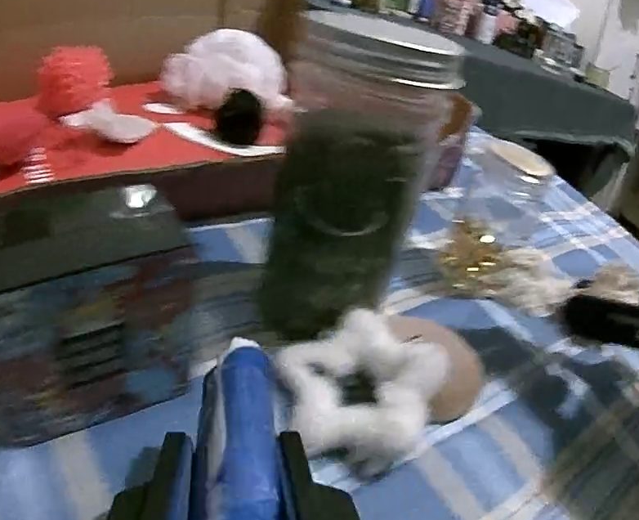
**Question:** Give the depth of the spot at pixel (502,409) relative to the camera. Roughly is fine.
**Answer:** The depth is 0.20m.

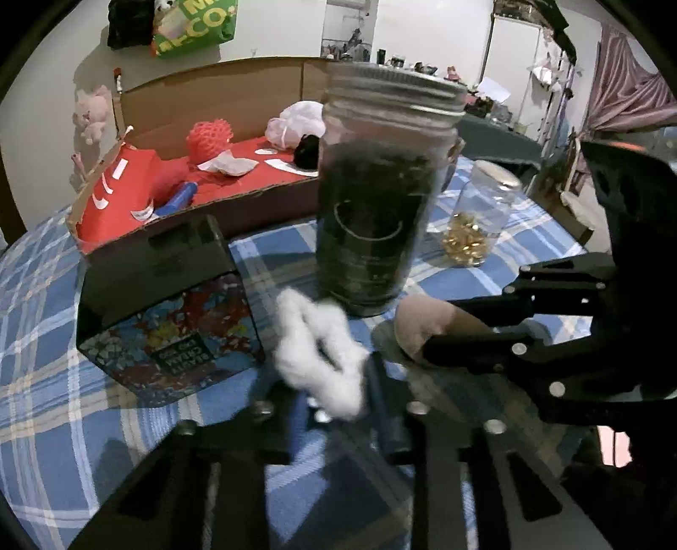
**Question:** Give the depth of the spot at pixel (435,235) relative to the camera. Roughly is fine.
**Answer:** The depth is 0.21m.

